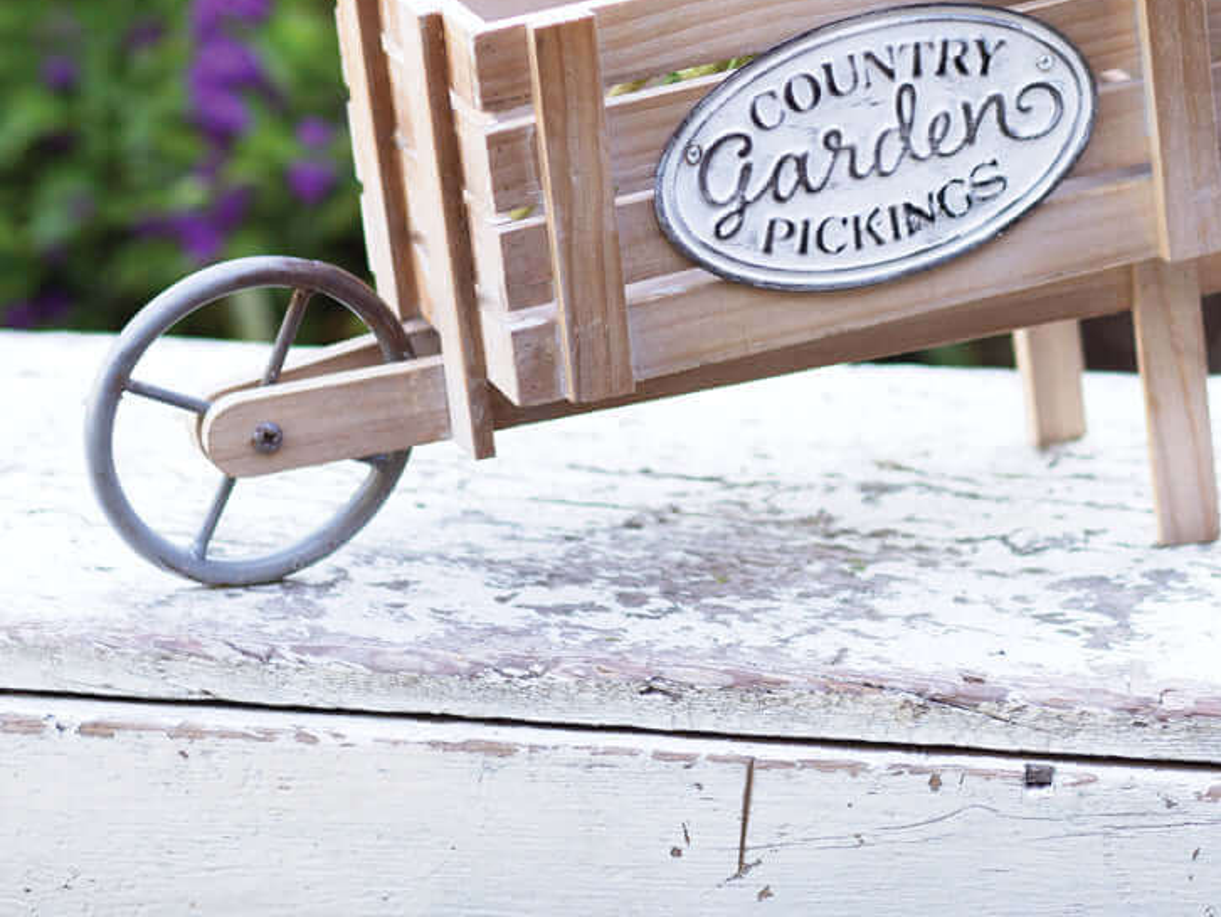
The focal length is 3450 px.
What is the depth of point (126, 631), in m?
1.15
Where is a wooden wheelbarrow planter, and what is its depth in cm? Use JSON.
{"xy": [604, 98], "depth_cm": 109.2}
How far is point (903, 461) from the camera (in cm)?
130.7
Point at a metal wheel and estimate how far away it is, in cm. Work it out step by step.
Position in the image: (197, 402)
Edges: (180, 571), (288, 258)
Apparent size = √((288 - 180)² + (571 - 258)²) = 331 px
Actual size ≈ 11.0 cm
Distance from the camera = focal length · actual size / apparent size = 3450 · 11.0 / 331 = 114.7 cm
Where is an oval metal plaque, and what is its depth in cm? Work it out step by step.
Position in the image: (873, 147)
Edges: (658, 217), (1088, 76)
Apparent size = √((1088 - 658)² + (217 - 76)²) = 453 px
Actual size ≈ 14.8 cm
Distance from the camera = focal length · actual size / apparent size = 3450 · 14.8 / 453 = 112.7 cm
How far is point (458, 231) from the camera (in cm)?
111.9
